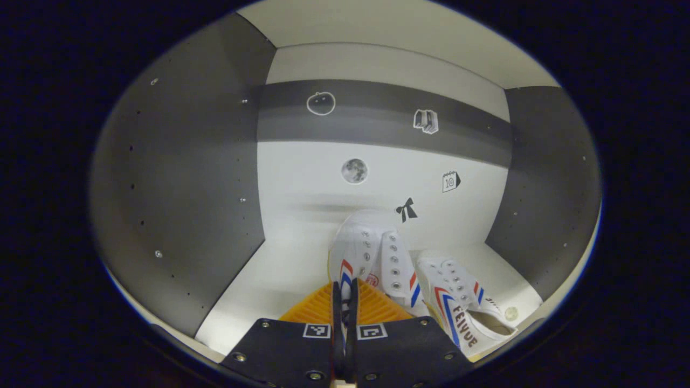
Q: At what distance from the camera does the surface at column 384, row 110 appear? (Unit: cm) Just the number.
A: 23.5
Q: closest to cam between the surface at column 295, row 220 and the surface at column 429, row 115?
A: surface at column 429, row 115
Q: distance from camera to the sticker-dotted shoe cabinet at column 377, row 178? (Unit: cm) Just the number.
A: 26.8
Q: Estimate depth: the surface at column 455, row 108. (Unit: cm) Just the number.
A: 22.0
Q: Depth reading at the surface at column 469, row 111? (Unit: cm) Just the number.
A: 21.7
